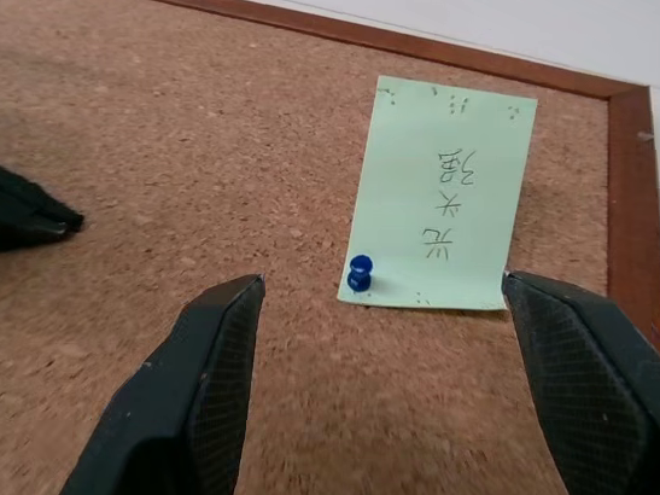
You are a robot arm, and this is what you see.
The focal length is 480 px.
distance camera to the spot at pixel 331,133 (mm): 194
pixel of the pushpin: 360,273
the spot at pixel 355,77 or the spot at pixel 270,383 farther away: spot at pixel 355,77
